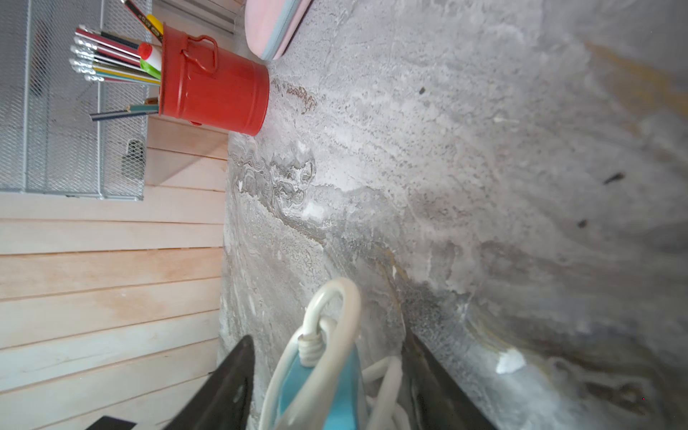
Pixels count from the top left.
How big a vertical shift, in the gripper's own frame, aims the gripper at the red pencil bucket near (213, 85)?
8.6 centimeters up
Where is the pink case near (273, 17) relative to my fingertips, in my own frame?
5.6 centimeters to the left / 14.1 centimeters up / 21.7 centimeters forward
How big is the sideways gap from the hand to the red pencil bucket, and which way?
13.7 centimeters to the left
Would the gripper still be short of the red pencil bucket after advancing 60 centimeters in the direction it points? Write 1 for yes and 0 for no.
0
